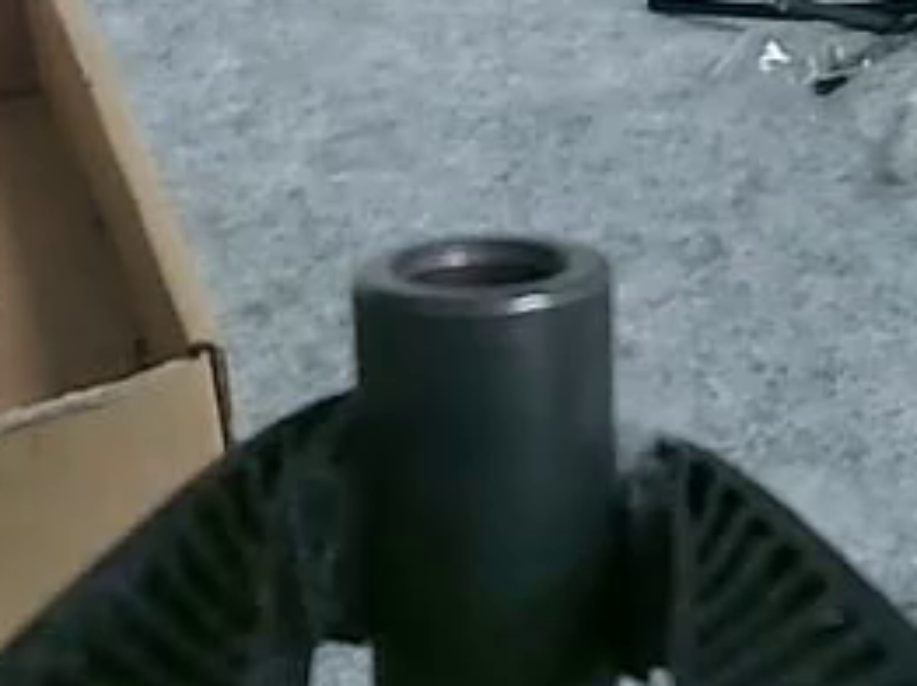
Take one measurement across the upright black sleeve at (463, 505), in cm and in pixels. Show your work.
Actual span ~ 2.1 cm
Edges: (351, 505), (624, 505)
Span in the image = 624 - 351 = 273 px
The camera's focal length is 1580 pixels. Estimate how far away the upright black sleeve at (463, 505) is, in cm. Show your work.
Depth = focal length * actual span / span in the image = 1580 * 2.1 / 273 = 12.2 cm
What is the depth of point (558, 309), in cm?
11.6
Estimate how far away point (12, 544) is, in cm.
24.3
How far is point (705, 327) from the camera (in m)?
0.32
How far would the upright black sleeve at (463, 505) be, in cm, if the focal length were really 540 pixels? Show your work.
Depth = focal length * actual span / span in the image = 540 * 2.1 / 273 = 4.2 cm
